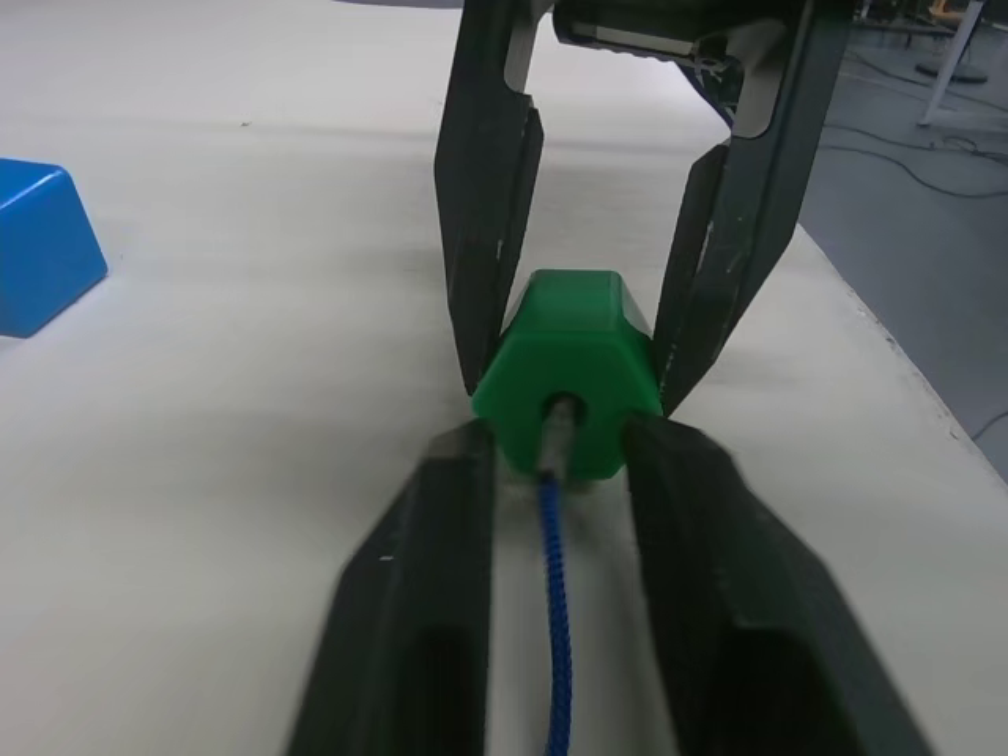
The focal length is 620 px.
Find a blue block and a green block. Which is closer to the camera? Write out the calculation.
Blue block: at (51, 255), depth ≈ 13.9 cm
Green block: at (575, 339), depth ≈ 9.6 cm
Depths: 9.6 < 13.9
Closer to the camera: green block
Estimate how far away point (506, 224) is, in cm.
10.4
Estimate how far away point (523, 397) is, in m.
0.102
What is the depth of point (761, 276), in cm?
9.7
